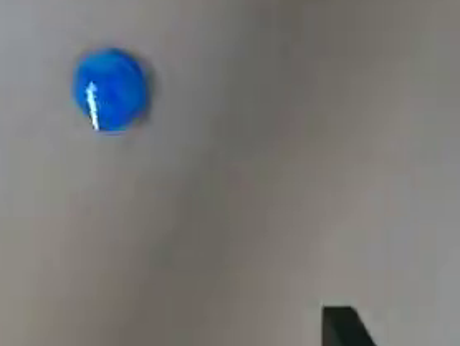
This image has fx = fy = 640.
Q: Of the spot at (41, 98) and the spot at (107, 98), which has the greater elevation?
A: The spot at (107, 98)
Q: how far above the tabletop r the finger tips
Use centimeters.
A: Approx. 36.8 cm
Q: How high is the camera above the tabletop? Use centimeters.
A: Approx. 51.0 cm
